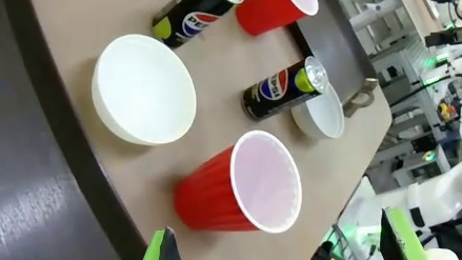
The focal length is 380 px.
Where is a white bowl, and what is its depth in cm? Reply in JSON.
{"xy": [144, 97], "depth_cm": 34.7}
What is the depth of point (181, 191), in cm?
37.7
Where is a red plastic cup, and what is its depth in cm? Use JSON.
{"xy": [258, 202], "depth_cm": 38.1}
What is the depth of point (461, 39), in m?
0.660
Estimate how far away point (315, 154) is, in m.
0.620
